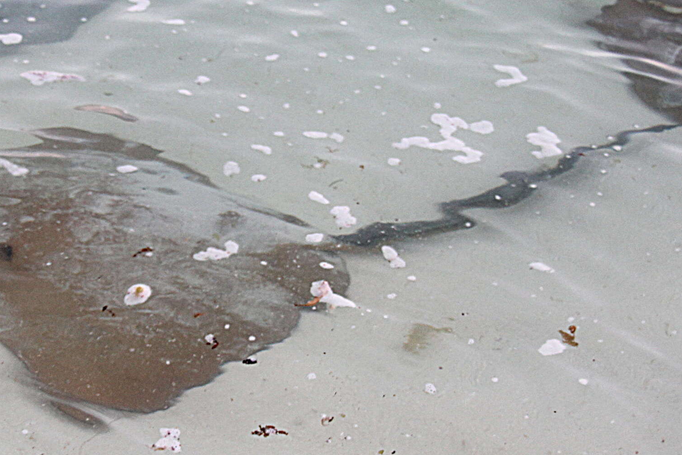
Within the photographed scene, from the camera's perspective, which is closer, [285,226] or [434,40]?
[285,226]

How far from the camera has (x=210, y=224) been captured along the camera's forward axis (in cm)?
306

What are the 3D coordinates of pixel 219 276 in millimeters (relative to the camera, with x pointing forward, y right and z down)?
(2809, -514, 205)

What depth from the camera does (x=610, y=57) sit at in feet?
15.3

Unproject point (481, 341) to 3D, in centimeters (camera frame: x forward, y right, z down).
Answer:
(268, 56, 45)

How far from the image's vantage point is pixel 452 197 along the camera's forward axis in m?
3.43

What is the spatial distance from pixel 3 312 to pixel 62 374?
41 cm

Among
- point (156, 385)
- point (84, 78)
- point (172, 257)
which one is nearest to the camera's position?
point (156, 385)

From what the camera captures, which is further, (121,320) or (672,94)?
(672,94)

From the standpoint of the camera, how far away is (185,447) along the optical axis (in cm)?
218

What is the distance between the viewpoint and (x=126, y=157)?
134 inches

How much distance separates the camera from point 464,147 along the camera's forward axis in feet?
12.4

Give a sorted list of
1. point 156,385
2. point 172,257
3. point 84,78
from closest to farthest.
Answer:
point 156,385, point 172,257, point 84,78

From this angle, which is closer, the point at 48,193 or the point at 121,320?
the point at 121,320

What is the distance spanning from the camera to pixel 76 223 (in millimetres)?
2939

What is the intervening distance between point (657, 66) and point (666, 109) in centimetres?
57

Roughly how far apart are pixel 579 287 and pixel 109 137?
97.0 inches

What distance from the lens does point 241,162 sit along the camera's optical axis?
3503 millimetres

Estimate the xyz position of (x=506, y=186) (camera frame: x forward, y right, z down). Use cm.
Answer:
(351, 86, -21)

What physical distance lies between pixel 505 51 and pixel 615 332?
8.19 feet

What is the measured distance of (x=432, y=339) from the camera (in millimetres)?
2658

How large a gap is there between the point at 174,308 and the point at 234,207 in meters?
0.71

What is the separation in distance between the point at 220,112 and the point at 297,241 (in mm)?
1216
